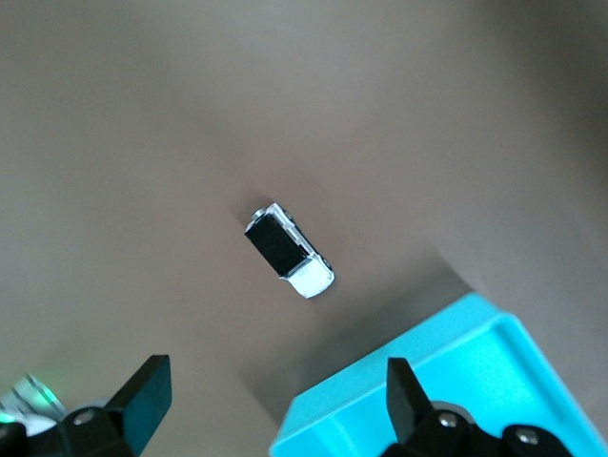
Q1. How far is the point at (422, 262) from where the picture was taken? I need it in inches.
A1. 18.0 inches from the camera.

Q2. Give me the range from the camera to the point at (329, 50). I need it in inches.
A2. Approximately 16.9 inches.

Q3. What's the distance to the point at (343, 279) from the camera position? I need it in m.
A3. Estimated at 0.474 meters.

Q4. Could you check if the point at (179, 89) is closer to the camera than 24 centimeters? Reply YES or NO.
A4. NO

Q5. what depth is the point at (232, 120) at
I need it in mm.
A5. Around 458 millimeters.

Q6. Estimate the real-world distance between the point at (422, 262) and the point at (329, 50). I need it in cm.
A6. About 27.9 centimeters apart.

